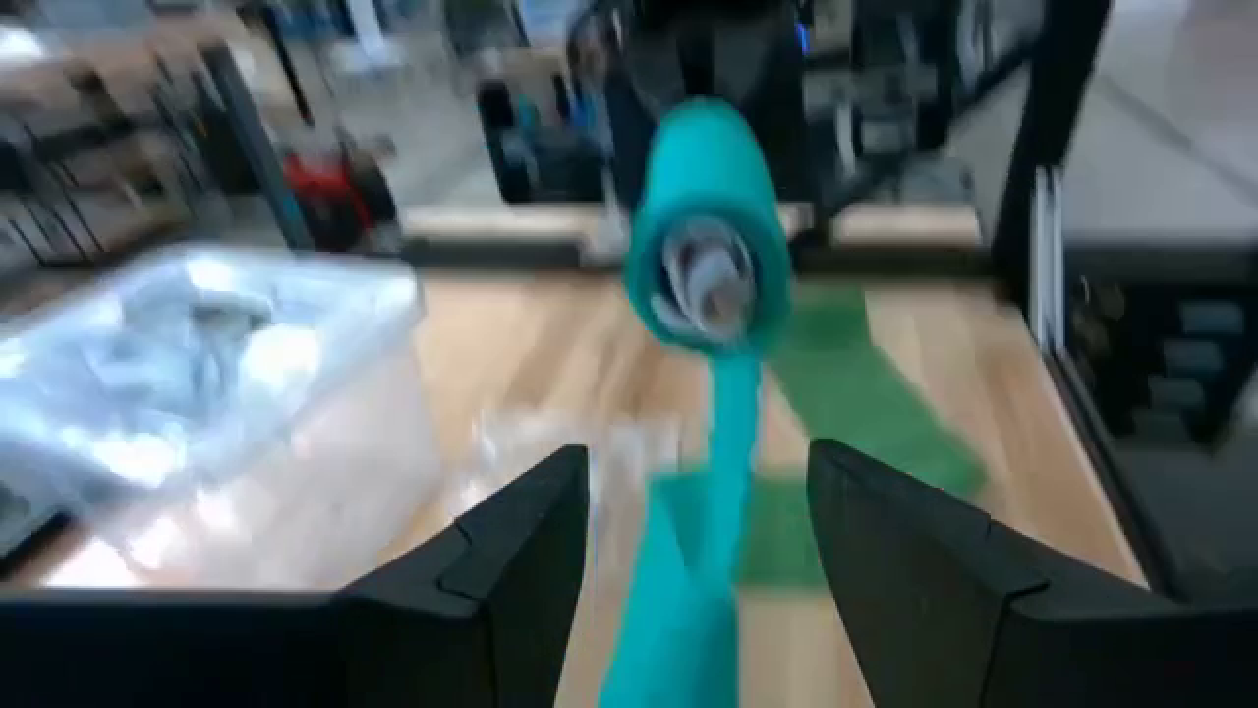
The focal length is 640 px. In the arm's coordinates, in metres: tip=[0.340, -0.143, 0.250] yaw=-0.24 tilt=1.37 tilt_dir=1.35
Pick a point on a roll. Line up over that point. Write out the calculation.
Roll: at (702, 225)
Where the gripper would land: below the image
Gap right in the image ~ 0.004 m
Gap up in the image ~ 0.024 m
Image right, in the arm's axes = (cos(yaw), sin(yaw)) = (cos(-0.24), sin(-0.24)) = (0.971, -0.238)
Image up, in the arm's axes = (-sin(yaw), cos(yaw)) = (0.238, 0.971)
Move = gap right * image right + gap up * image up = 0.004 * (0.971, -0.238) + 0.024 * (0.238, 0.971) = (0.010, 0.022) m
Goal = tip + move = (0.340, -0.143) + (0.010, 0.022) = (0.350, -0.121) m
Distance to move = sqrt(0.010**2 + 0.022**2) = 0.024 m
Already lined up (within 0.02 m)? 0.024 >= 0.02, so no
